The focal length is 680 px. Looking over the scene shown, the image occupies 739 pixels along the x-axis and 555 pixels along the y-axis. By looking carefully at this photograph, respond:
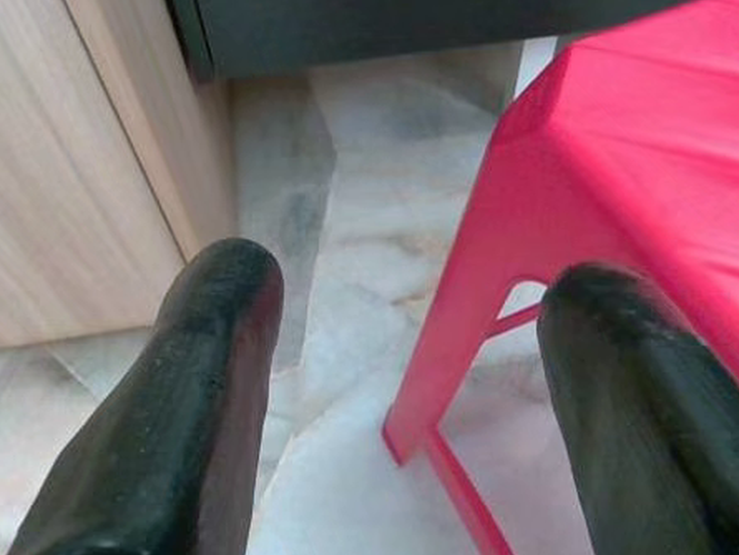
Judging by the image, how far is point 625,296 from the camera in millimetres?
87

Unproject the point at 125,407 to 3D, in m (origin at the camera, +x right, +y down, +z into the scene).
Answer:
(-0.023, 0.012, 0.064)

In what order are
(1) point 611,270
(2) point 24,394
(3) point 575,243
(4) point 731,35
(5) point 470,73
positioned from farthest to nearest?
(5) point 470,73 → (2) point 24,394 → (4) point 731,35 → (3) point 575,243 → (1) point 611,270

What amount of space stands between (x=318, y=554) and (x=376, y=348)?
21.1cm

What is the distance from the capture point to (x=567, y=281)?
100 mm

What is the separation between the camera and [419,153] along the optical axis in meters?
0.877

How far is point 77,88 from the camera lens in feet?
1.298

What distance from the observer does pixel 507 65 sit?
33.20 inches

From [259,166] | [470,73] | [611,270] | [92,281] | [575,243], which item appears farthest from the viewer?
[470,73]

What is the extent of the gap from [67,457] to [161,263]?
0.509 meters

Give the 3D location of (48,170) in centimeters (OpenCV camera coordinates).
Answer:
(-21.2, -7.1, 44.6)

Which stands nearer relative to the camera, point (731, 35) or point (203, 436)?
point (203, 436)

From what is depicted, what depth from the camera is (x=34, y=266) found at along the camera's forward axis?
0.529 m

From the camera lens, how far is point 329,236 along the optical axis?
80.1cm

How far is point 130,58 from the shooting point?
41.5 cm

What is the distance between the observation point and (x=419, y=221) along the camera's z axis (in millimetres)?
813

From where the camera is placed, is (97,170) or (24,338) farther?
(24,338)

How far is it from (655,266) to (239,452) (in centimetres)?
18.3

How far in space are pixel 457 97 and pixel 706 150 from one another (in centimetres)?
72.4

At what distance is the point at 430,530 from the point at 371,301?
24.9cm

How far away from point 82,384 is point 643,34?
625 millimetres

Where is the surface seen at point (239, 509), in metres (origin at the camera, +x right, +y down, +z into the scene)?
(-0.014, 0.026, 0.076)
